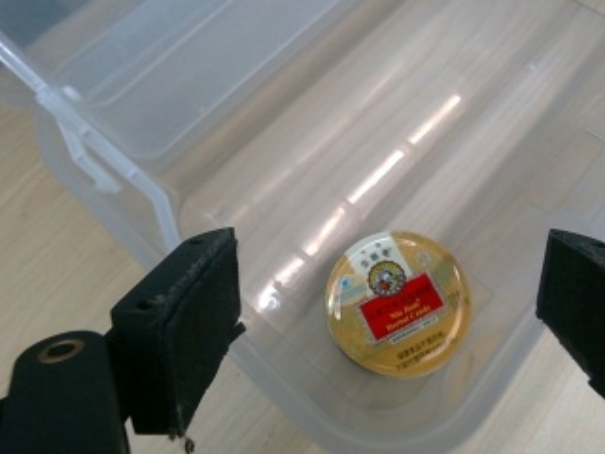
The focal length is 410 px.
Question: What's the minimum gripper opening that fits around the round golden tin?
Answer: Probably around 6.8 cm.

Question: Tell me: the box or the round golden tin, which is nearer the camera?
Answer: The round golden tin, I think.

